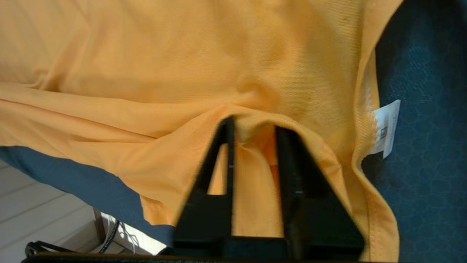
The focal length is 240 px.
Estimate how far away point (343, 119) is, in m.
0.12
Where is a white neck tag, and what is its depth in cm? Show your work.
Location: (386, 127)
Edge pixels: (380, 152), (388, 104)
Size in pixels = √((388 - 380)² + (152 - 104)²) = 49 px
Real size ≈ 2.4 cm
Depth = focal length · real size / size in pixels = 240 · 2.4 / 49 = 11.8 cm
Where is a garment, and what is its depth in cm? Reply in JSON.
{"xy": [182, 54], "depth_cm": 15.1}
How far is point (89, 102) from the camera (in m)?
0.20
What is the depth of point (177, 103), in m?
0.16
